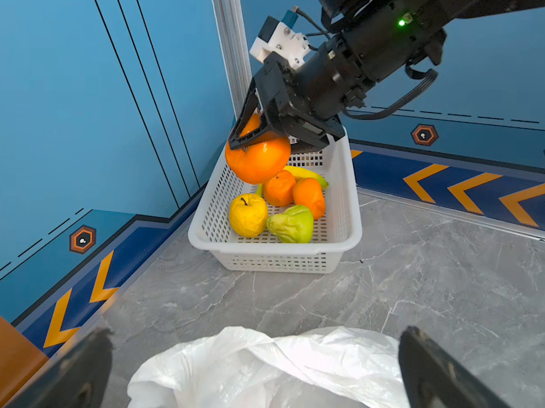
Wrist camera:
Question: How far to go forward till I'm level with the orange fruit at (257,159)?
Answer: About 9.2 inches.

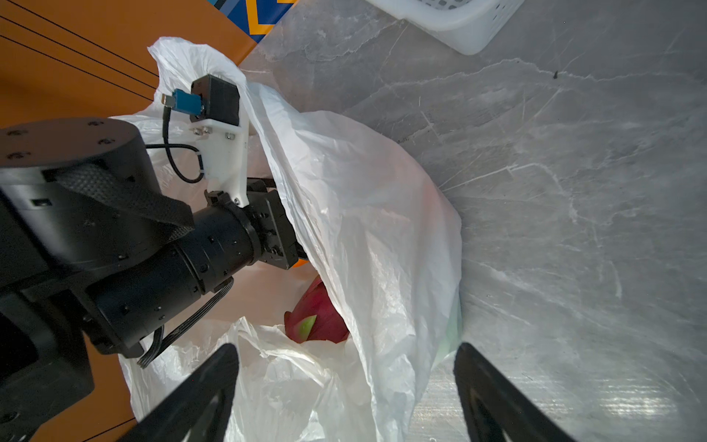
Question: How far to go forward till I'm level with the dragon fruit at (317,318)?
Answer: About 4.5 inches.

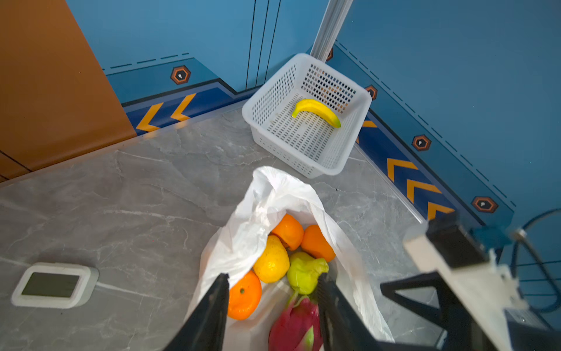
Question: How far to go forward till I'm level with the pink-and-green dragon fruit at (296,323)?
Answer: About 4.6 inches.

